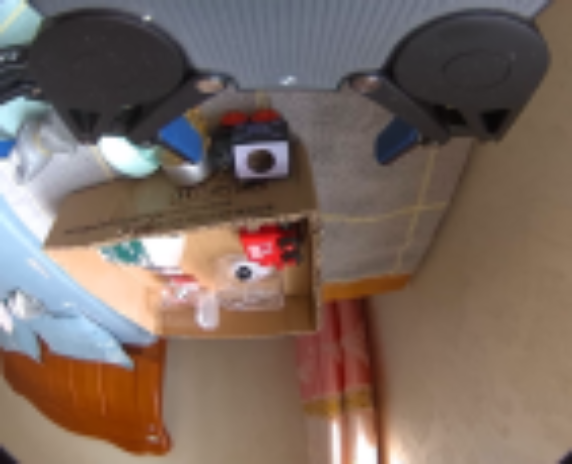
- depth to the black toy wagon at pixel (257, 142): 15 cm
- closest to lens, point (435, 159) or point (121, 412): point (435, 159)
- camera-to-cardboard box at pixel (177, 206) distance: 17 cm
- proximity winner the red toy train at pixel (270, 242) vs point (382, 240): the red toy train at pixel (270, 242)
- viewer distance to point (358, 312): 68 cm
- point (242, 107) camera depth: 18 cm
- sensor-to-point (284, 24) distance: 4 cm
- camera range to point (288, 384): 113 cm
